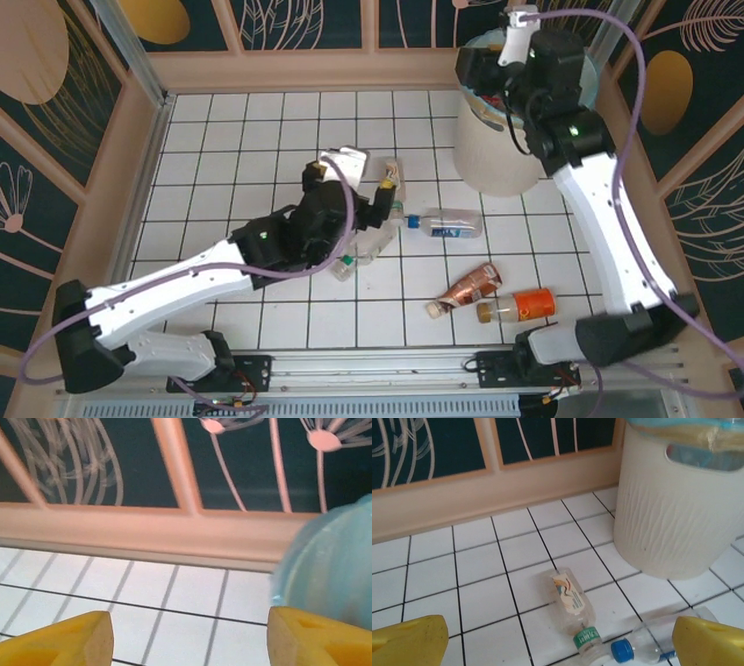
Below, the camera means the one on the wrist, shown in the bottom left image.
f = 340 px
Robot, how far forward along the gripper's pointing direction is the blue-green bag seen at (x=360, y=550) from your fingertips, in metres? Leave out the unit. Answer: 0.162
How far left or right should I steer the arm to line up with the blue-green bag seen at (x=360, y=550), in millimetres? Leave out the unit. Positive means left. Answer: -145
